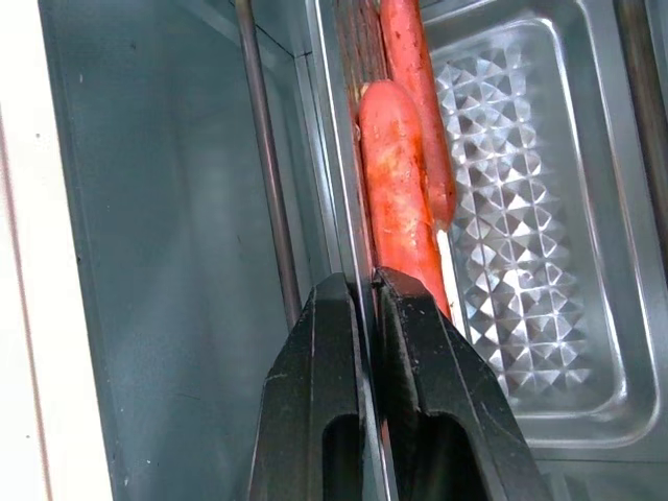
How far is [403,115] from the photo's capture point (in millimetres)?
104

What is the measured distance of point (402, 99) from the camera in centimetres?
10.7

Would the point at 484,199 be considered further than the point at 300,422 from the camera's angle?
Yes

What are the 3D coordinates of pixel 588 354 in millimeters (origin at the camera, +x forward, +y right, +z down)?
(240, 153, 61)

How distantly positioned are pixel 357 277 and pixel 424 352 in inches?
0.99

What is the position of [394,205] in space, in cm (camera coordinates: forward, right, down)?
(10.1, 1.6, -1.1)

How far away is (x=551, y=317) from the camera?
9.77 inches

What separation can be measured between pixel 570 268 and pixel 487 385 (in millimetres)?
212

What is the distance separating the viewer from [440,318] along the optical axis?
71mm

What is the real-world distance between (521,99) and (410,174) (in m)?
0.20

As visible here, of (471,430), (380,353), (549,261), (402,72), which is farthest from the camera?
(549,261)

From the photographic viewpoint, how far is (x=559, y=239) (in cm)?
24.9

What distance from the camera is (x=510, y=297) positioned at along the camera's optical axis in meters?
0.25

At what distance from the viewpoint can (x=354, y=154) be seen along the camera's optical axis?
95 mm

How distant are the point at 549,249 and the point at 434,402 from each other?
8.56 inches

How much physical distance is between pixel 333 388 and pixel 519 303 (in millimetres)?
217

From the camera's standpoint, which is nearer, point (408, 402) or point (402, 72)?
point (408, 402)

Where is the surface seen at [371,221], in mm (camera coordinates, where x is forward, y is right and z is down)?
(99, 10, -7)

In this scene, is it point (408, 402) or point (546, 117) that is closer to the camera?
point (408, 402)

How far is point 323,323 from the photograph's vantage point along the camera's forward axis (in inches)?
2.83

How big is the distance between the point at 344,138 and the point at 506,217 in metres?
0.20

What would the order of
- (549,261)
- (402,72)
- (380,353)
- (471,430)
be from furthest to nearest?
(549,261)
(402,72)
(380,353)
(471,430)

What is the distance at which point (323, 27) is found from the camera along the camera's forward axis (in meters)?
0.10
